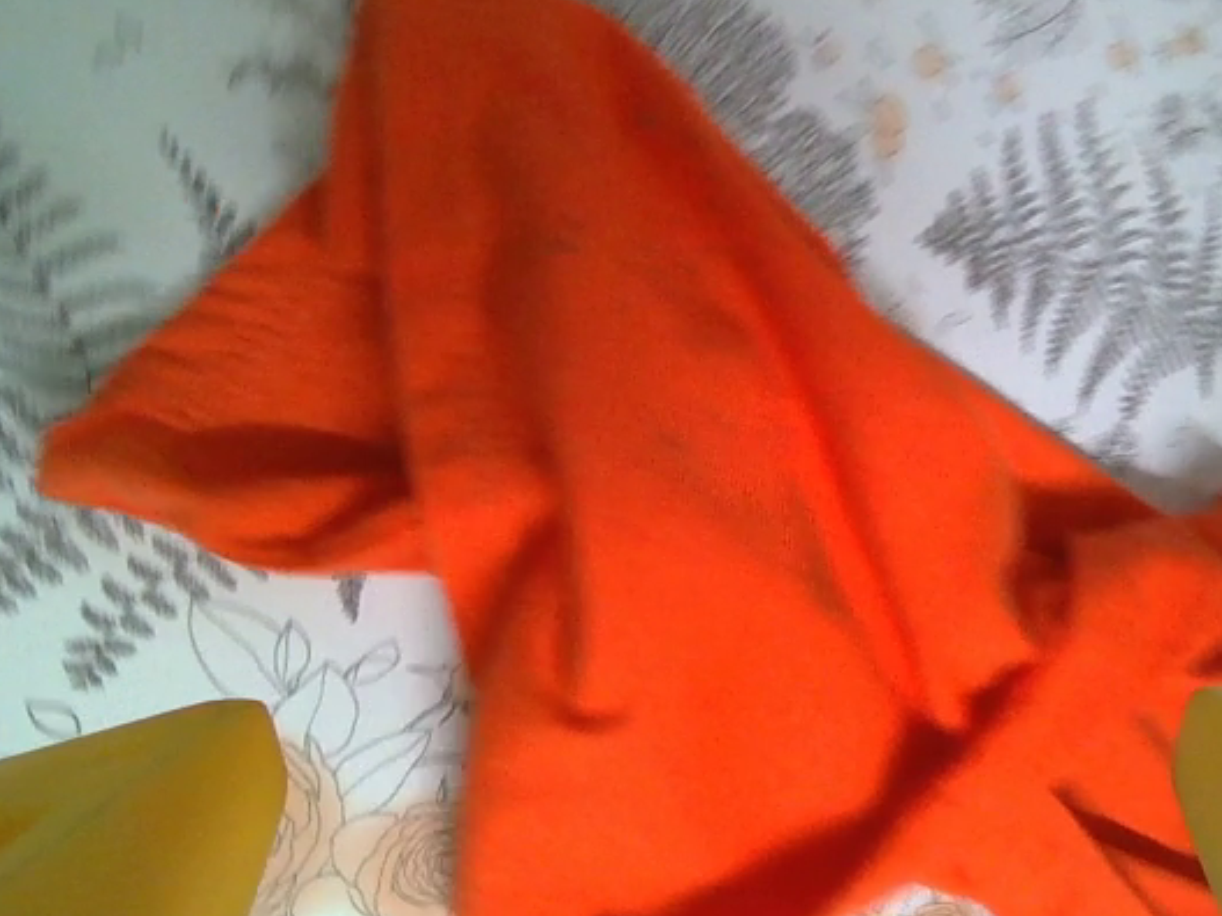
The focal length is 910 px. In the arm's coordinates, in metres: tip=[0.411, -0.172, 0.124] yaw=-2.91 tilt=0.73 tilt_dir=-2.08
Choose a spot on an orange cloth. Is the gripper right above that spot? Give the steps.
Orange cloth: pixel (824, 641)
Going straight down, the gripper lands at: (469, 609)
Error right in the image ≈ 0.071 m
Error up in the image ≈ -0.011 m
Image right, in the arm's axes = (cos(yaw), sin(yaw)) = (cos(-2.91), sin(-2.91)) = (-0.973, -0.230)
Image up, in the arm's axes = (-sin(yaw), cos(yaw)) = (0.230, -0.973)
Move = error right * image right + error up * image up = 0.071 * (-0.973, -0.230) + (-0.011) * (0.230, -0.973) = (-0.072, -0.006) m
New position = tip + move = (0.411, -0.172) + (-0.072, -0.006) = (0.339, -0.178) m
Distance to move = sqrt((-0.072)^2 + (-0.006)^2) = 0.072 m
Lined up (within 0.02 m)? 0.072 >= 0.02, so no
